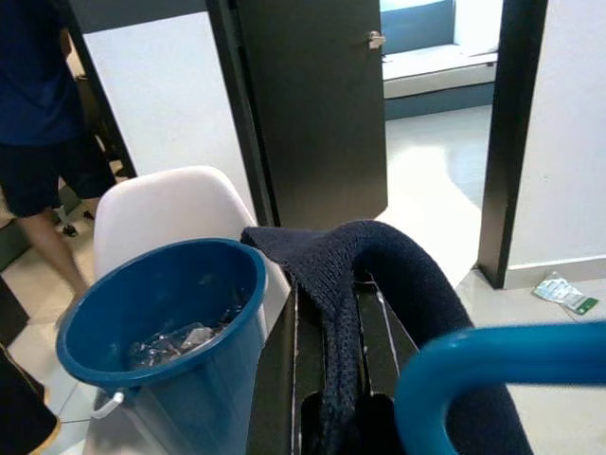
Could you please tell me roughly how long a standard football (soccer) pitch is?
About 105 metres.
What is the distance between the camera and pixel (355, 408), in cm? Just the number.
6.3
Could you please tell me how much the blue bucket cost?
I'm sorry, but the photo doesn't show what the bucket cost.
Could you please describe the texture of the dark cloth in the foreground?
It has a coarse, nubbly, woven-looking texture.
camera to pixel (103, 272) longer than camera to the knit cloth at pixel (379, 266)? (Y/N)
Y
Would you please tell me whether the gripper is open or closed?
I'm afraid I can't tell for certain, as dark cloth is draped over the dark gripper-like part at the bottom of the photo.
